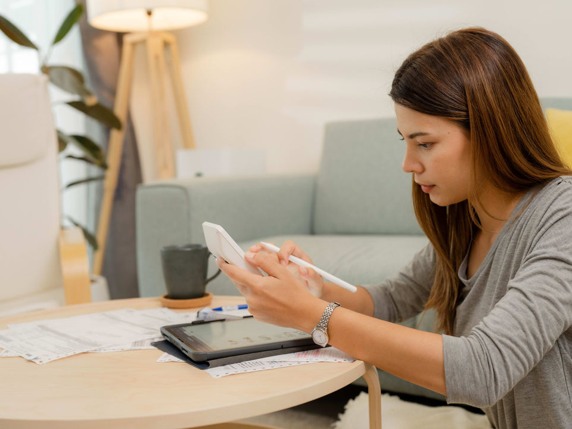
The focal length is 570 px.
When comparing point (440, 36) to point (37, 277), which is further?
point (37, 277)

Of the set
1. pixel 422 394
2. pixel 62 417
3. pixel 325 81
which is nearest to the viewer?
pixel 62 417

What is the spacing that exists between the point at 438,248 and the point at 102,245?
6.30ft

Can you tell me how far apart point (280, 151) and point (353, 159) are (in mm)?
674

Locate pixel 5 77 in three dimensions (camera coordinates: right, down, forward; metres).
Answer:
(-0.83, -0.41, 1.68)

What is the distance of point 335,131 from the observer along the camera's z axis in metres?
2.28

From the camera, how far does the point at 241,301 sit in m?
1.08

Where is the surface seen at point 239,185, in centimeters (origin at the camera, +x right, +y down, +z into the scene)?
(-16, -10, 195)

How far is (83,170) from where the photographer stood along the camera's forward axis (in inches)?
110

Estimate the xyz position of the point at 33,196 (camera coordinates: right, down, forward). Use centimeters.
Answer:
(-75, -5, 169)

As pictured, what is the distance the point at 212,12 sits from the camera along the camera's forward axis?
114 inches

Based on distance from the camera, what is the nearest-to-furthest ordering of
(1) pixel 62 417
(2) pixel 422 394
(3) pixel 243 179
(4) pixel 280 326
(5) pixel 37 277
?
1. (1) pixel 62 417
2. (4) pixel 280 326
3. (2) pixel 422 394
4. (5) pixel 37 277
5. (3) pixel 243 179

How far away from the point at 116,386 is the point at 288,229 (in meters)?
1.53

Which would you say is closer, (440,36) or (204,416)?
(204,416)

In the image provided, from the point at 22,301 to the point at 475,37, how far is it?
140 centimetres

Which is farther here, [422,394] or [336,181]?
[336,181]

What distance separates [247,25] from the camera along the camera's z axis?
2783mm

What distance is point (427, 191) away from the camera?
2.82 ft

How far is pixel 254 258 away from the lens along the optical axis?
75cm

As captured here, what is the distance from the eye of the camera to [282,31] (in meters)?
2.69

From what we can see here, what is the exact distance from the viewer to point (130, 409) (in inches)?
22.7

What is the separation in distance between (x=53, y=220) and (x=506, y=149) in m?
1.36

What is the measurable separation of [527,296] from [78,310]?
78 cm
